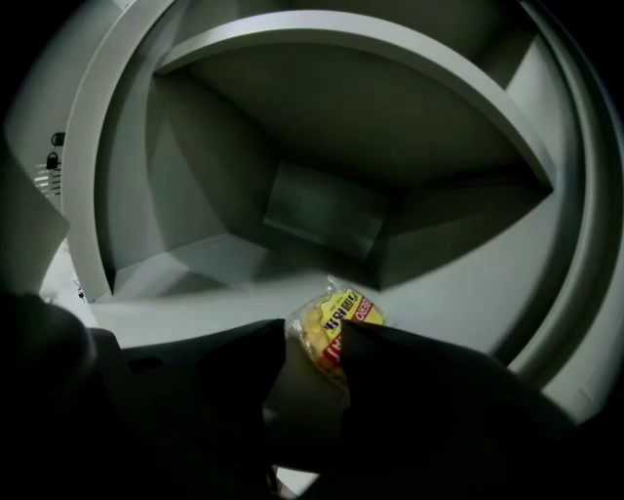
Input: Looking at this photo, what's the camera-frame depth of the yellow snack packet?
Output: The yellow snack packet sits about 4.6 in away.
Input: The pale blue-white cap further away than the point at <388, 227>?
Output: No pale blue-white cap in view, so I can't say.
